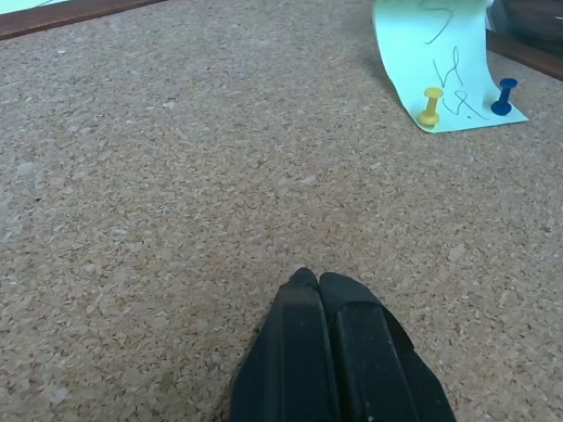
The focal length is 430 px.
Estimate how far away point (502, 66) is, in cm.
20.8
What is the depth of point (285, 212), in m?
0.126
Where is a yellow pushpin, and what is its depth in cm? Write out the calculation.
Position in the image: (429, 117)
Endpoints: (427, 126), (433, 87)
Apparent size = sqrt((433 - 427)**2 + (126 - 87)**2) = 39 px
Physical size ~ 1.4 cm
Depth = focal length * physical size / apparent size = 430 * 1.4 / 39 = 15.4 cm
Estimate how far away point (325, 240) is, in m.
0.121
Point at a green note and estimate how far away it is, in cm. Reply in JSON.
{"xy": [431, 30], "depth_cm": 18.4}
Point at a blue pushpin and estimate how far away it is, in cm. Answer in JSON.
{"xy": [501, 106], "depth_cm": 17.2}
